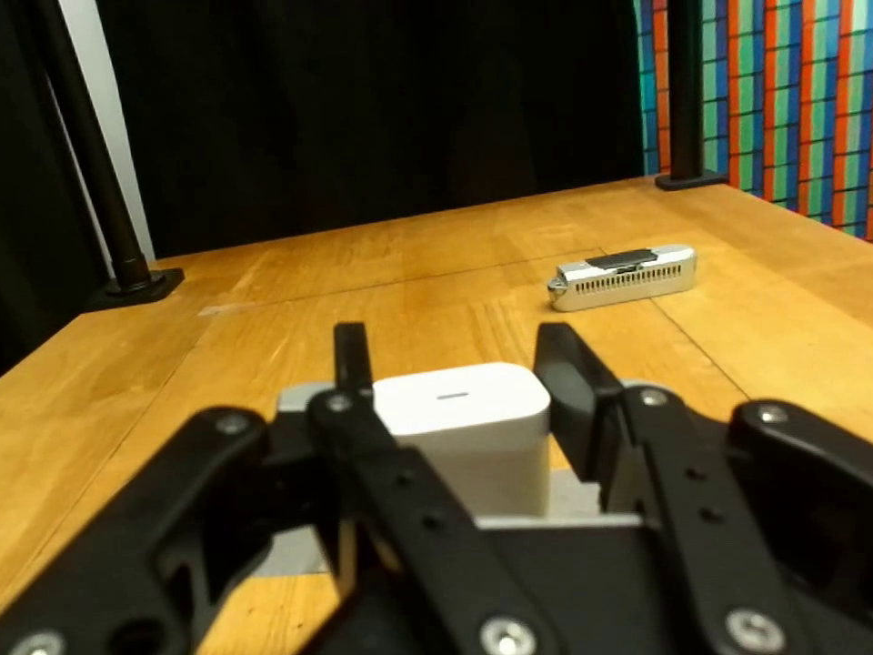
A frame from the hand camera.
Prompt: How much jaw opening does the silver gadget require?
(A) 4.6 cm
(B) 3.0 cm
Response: B

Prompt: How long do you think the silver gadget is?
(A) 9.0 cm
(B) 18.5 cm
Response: A

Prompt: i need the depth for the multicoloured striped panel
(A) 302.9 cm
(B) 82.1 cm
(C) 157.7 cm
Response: B

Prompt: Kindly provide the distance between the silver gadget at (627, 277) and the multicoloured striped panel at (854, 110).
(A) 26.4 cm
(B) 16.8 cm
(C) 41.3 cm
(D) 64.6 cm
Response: D

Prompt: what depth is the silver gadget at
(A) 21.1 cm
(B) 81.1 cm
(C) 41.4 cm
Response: C

